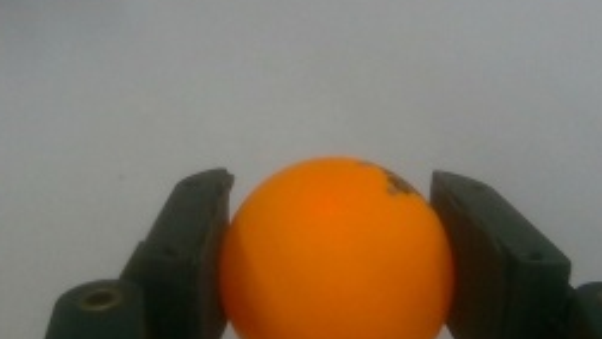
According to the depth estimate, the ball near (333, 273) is seven centimetres from the camera.
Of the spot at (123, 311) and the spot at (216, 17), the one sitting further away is the spot at (216, 17).
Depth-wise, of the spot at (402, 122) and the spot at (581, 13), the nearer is the spot at (402, 122).
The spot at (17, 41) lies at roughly twenty-one centimetres from the camera.
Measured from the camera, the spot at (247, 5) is twenty-two centimetres away.
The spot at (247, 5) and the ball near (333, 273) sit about seventeen centimetres from each other.
